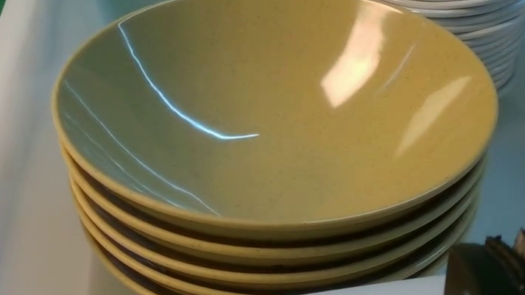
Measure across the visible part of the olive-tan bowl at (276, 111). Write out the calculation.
Real span ≈ 21.3 cm
Edge pixels: (53, 113), (496, 113)
Apparent span = 496 - 53 = 443 px
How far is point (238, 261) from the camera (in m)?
0.283
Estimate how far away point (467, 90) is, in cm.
34.8
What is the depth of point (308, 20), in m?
0.428
